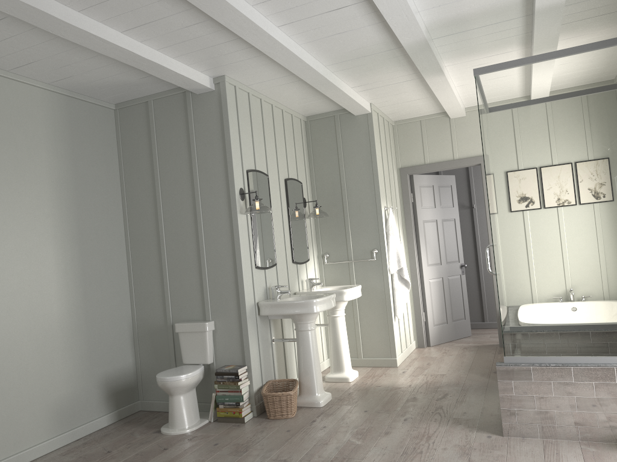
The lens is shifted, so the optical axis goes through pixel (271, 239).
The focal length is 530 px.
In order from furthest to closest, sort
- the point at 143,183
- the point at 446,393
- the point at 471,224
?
1. the point at 471,224
2. the point at 143,183
3. the point at 446,393

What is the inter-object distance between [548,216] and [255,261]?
223 centimetres

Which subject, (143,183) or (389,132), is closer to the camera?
(143,183)

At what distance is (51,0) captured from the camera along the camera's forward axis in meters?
2.89

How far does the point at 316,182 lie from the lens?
5907 millimetres

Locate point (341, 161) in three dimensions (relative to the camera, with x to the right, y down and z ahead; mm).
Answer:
(760, -844, 5764)

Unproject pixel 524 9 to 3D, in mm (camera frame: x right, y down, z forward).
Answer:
(1723, -1561, 3618)

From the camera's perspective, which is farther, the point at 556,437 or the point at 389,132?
the point at 389,132

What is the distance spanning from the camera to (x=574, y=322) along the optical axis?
3226mm

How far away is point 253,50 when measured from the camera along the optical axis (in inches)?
153

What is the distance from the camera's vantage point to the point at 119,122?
4.84 meters

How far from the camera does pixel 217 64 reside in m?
4.10

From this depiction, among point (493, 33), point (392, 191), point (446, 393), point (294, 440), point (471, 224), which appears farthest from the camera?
point (471, 224)

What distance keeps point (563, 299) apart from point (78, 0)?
3.32 m

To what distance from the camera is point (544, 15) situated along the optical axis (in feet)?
11.5

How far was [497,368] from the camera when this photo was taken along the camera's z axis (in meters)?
3.37

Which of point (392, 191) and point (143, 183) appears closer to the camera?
point (143, 183)

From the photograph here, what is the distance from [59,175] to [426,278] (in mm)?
4333

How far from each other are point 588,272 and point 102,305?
3588mm

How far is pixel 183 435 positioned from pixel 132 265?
1.60 meters

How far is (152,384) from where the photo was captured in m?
4.72

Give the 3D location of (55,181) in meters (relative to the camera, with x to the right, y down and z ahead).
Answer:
(-1.69, -0.45, 4.16)

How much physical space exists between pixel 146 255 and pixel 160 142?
1005 mm
